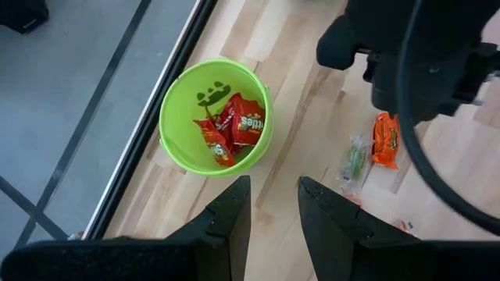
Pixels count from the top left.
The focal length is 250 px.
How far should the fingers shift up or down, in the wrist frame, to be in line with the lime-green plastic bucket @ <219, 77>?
2.0cm up

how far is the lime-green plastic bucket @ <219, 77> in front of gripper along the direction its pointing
27.4cm

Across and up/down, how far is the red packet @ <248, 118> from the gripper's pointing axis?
1.6cm to the left; 3.4cm down

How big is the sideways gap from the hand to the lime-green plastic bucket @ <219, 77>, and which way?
5.7cm to the left

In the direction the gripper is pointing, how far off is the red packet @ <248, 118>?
25.1cm

